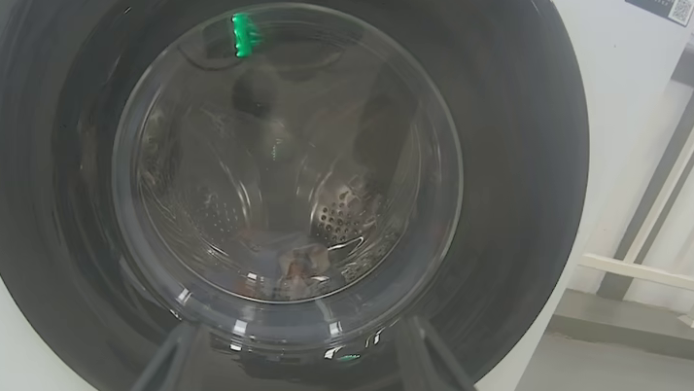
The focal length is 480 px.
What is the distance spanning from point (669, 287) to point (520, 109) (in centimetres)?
141.1

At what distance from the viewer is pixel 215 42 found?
354 millimetres

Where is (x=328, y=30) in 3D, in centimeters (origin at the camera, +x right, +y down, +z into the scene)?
(-1.4, -11.9, 35.7)

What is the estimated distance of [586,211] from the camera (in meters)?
0.439

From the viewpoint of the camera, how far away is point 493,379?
47.7 centimetres

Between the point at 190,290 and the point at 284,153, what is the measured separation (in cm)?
15.2

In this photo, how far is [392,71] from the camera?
36.9 cm

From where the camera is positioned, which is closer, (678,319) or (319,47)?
(319,47)

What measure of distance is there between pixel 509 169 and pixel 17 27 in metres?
0.357

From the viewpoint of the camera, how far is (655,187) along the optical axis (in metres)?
1.321

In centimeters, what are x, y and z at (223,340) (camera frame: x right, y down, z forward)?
(-11.0, 13.1, 40.7)

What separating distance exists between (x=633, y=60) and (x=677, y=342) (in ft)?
4.179

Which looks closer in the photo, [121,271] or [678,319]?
[121,271]

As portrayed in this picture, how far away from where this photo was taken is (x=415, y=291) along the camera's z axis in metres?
0.420

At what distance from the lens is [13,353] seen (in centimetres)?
39.0

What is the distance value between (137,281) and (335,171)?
196mm

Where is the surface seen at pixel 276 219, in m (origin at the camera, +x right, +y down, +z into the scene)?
(-0.062, 0.022, 0.417)

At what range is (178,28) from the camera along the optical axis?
0.340m

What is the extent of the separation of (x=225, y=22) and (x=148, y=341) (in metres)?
0.266

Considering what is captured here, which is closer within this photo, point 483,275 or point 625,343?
point 483,275

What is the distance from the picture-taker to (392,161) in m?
0.401
